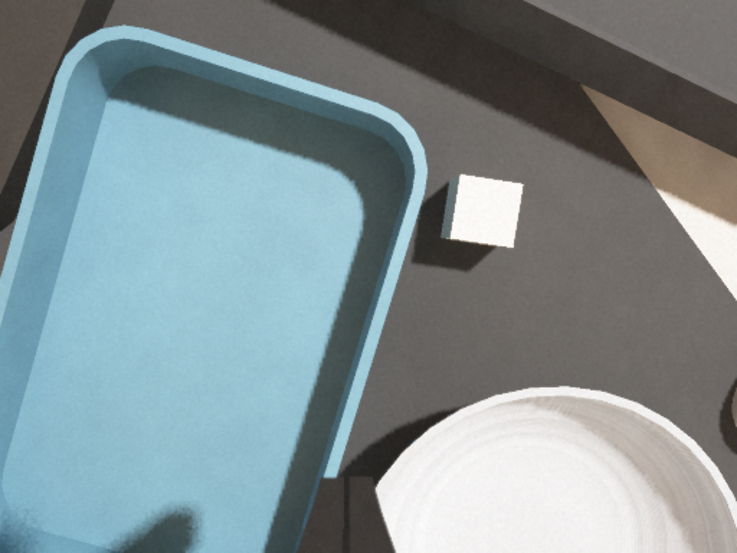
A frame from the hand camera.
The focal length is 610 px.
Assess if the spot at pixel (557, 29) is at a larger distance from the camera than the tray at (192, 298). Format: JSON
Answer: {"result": false}
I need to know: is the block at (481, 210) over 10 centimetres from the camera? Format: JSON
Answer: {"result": true}
